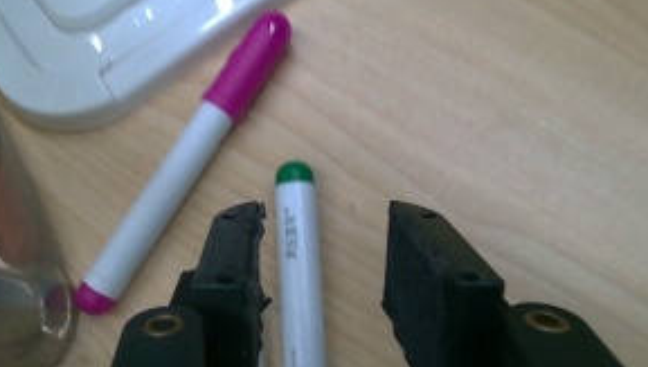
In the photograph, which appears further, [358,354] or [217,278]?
[358,354]

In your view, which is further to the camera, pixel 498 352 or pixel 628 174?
pixel 628 174

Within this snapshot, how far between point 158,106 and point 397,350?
0.135 m

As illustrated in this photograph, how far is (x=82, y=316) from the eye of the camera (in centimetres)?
18.0

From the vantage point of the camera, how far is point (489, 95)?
19.8 centimetres

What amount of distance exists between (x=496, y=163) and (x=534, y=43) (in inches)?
2.08

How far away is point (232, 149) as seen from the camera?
19.6 cm

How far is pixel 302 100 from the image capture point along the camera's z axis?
0.658 ft

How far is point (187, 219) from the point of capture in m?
0.189

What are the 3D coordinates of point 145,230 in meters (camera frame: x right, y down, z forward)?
(-0.066, 0.018, 0.176)

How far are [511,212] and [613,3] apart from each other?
0.317 ft

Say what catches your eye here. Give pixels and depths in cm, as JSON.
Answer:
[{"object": "pink pen", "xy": [190, 160], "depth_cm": 18.2}, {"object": "green pen", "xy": [298, 298], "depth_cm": 16.5}]

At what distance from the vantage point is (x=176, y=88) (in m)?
0.204

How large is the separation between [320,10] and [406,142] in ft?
0.227

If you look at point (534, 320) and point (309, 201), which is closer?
point (534, 320)

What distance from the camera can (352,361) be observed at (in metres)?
0.172

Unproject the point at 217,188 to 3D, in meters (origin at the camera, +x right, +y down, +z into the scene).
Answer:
(-0.043, 0.002, 0.192)

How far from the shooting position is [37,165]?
0.197 m
